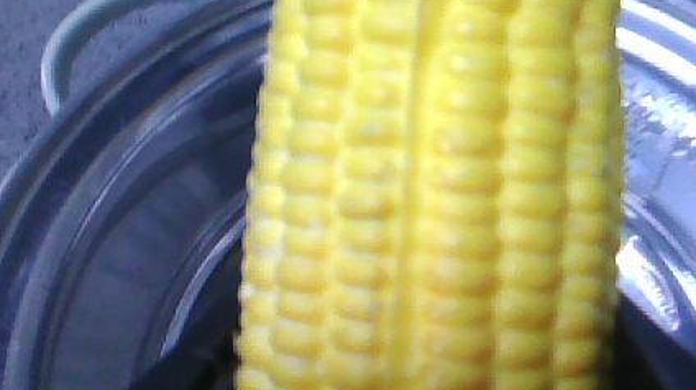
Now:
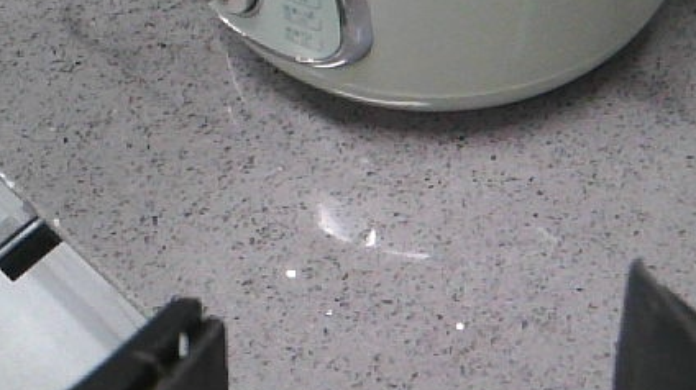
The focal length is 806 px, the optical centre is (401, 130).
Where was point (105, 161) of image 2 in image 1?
out of view
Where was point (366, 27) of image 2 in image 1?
out of view
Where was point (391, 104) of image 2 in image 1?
out of view
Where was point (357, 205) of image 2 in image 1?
out of view
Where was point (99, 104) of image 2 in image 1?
out of view
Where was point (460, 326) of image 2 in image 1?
out of view
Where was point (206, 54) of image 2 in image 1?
out of view
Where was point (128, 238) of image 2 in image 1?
out of view
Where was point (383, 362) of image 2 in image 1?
out of view
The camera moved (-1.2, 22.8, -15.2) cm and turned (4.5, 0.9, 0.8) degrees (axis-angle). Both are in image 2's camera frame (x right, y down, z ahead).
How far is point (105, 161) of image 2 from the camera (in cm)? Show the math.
In image 1: out of view, so can't triangulate
Depth by eye ≈ 37.3 cm
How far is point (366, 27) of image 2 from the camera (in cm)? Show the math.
In image 1: out of view, so can't triangulate
Depth by eye ≈ 31.2 cm
